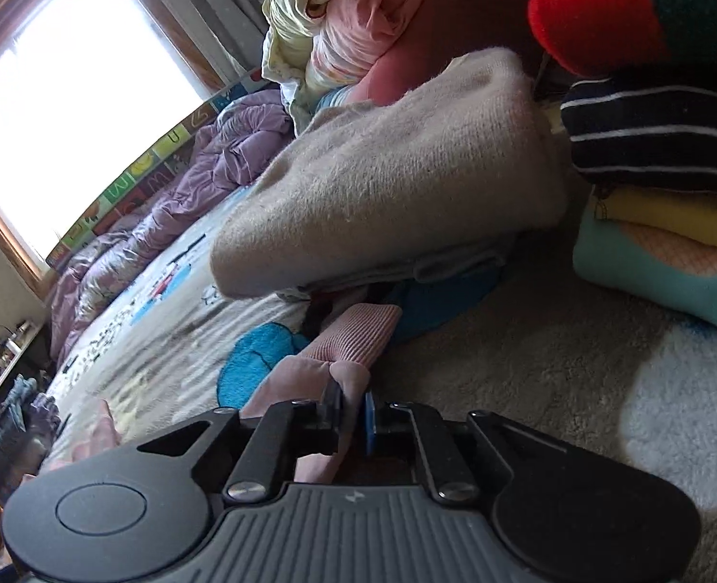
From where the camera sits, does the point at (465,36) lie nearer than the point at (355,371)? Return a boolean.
False
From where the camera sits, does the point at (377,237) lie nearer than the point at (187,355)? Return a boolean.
True
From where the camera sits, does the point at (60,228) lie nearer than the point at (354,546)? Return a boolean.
False
